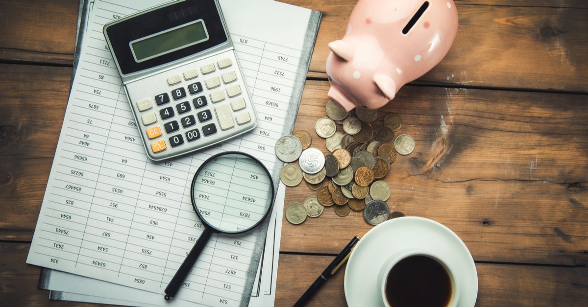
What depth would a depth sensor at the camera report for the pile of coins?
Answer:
46.0 centimeters
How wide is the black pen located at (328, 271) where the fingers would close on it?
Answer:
1.0 centimeters
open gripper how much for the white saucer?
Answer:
11.2 centimeters
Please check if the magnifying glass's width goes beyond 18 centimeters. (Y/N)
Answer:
N
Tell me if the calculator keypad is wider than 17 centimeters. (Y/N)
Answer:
N
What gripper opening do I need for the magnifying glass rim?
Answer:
7.9 centimeters
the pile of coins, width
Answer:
12.9 centimeters
